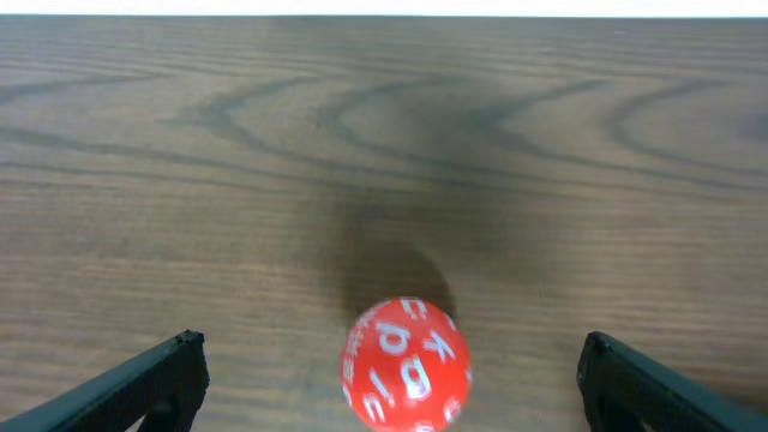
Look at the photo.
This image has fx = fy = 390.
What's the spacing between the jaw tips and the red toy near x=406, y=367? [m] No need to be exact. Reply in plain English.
The distance from the fingertips to the red toy near x=406, y=367 is 0.07 meters.
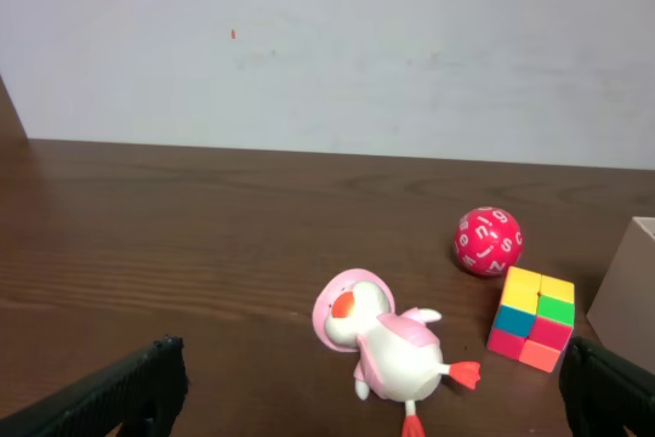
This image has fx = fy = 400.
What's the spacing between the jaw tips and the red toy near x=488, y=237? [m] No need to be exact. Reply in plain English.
The distance from the fingertips to the red toy near x=488, y=237 is 0.27 meters.
